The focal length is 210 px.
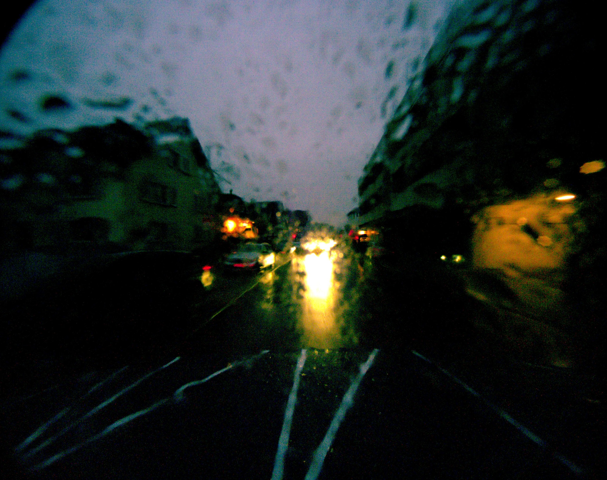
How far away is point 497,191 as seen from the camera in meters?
7.47

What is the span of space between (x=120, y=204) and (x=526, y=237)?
64.8 ft

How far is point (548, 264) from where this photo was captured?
31.6 feet

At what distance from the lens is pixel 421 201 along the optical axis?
37.6ft

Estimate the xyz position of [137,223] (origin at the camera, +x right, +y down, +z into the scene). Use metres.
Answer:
(-9.31, -1.02, 11.89)

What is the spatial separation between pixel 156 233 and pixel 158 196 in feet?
7.79

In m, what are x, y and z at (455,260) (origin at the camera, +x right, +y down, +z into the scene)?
(8.23, 0.99, 11.66)

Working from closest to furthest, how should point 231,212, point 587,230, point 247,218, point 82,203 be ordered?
point 587,230, point 82,203, point 231,212, point 247,218

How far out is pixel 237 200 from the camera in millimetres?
24263

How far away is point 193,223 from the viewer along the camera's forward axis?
16666mm

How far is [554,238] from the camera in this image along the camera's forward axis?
9.61 metres

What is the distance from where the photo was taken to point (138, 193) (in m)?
11.9

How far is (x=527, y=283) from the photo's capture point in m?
7.74

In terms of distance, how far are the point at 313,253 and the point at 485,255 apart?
2007 centimetres

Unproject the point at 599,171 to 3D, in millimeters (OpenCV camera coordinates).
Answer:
(7301, -1759, 5284)

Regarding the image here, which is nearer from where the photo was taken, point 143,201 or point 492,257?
point 492,257

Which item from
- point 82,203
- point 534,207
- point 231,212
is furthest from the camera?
point 231,212

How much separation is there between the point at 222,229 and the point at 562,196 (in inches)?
886

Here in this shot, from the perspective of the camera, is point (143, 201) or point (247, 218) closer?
point (143, 201)

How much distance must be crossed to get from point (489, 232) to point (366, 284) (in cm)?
680

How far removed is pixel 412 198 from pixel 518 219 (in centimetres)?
475

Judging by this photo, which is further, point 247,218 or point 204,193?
point 247,218

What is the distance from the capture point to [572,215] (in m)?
5.93
